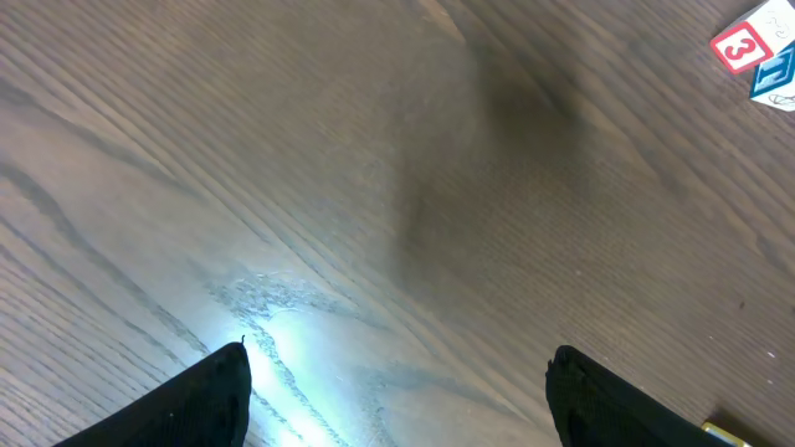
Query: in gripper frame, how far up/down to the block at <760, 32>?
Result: up by 70mm
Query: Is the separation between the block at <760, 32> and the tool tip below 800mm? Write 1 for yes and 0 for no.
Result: 1
